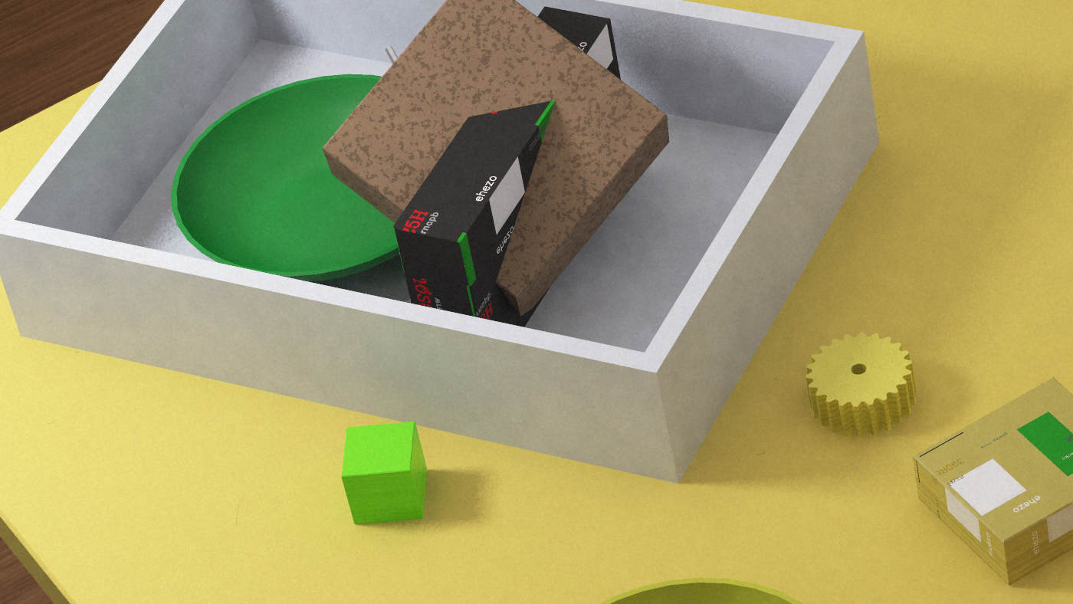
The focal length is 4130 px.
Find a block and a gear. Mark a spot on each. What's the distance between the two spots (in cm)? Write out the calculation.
Block: at (384, 473), depth ≈ 198.9 cm
Gear: at (861, 385), depth ≈ 199.8 cm
Difference in the image plane ≈ 23.4 cm
Depth difference = 199.8 - 198.9 = 0.9 cm
Total distance = √(difference in the image plane² + depth difference²) = √(23.4² + 0.9²) = 23.4 cm
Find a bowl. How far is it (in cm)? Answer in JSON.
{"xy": [281, 186], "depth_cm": 220.1}
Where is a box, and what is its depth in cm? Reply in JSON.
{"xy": [491, 77], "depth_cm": 207.5}
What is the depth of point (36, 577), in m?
2.056
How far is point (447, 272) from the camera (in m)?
2.023
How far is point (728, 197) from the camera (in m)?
2.142
